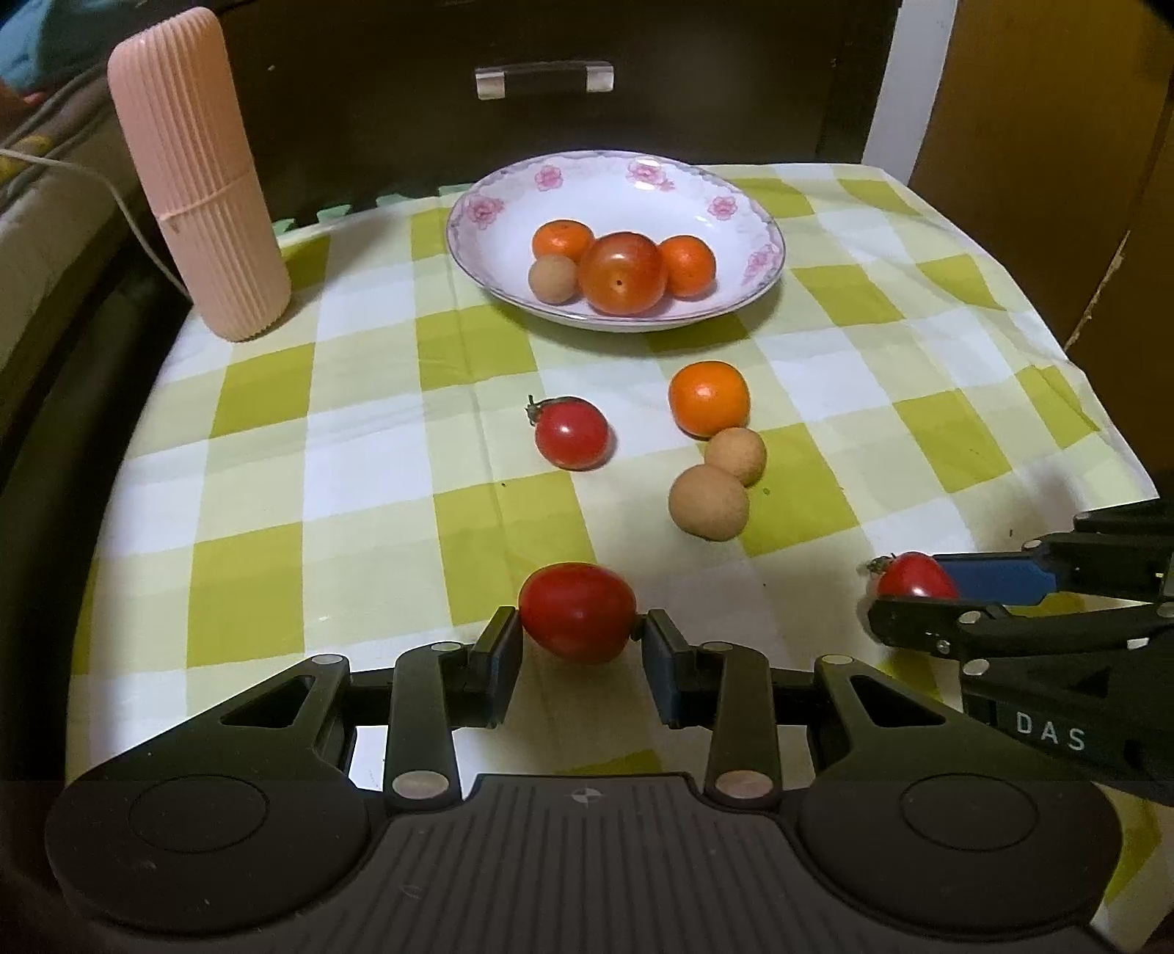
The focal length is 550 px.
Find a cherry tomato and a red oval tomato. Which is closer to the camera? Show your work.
Cherry tomato: at (571, 434), depth: about 20.9 cm
Red oval tomato: at (577, 613), depth: about 14.5 cm
Depths: 14.5 < 20.9
Closer: red oval tomato
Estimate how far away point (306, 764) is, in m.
0.060
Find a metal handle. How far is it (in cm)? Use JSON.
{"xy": [543, 78], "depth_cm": 28.1}
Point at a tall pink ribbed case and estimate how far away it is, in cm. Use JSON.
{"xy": [197, 175], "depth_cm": 17.2}
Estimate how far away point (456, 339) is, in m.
0.263
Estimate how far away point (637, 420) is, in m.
0.239
